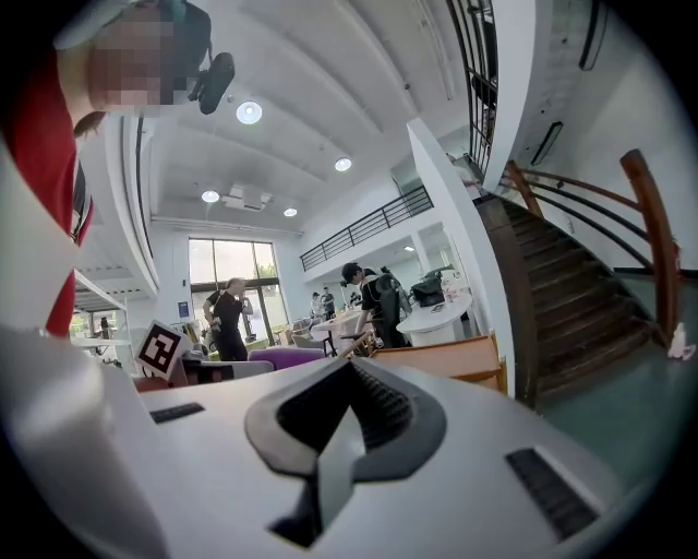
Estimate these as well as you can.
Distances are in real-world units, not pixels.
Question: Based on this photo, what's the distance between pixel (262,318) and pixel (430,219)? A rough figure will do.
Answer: About 5.8 metres

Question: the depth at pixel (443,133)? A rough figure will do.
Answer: About 3.3 metres

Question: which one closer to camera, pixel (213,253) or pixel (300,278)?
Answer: Pixel (213,253)

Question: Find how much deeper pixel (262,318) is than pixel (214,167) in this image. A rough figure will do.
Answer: About 1.9 metres

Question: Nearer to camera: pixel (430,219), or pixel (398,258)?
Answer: Pixel (430,219)

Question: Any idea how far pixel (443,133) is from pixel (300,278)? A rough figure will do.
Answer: About 6.6 metres

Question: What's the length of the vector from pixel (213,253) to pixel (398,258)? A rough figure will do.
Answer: About 6.0 metres

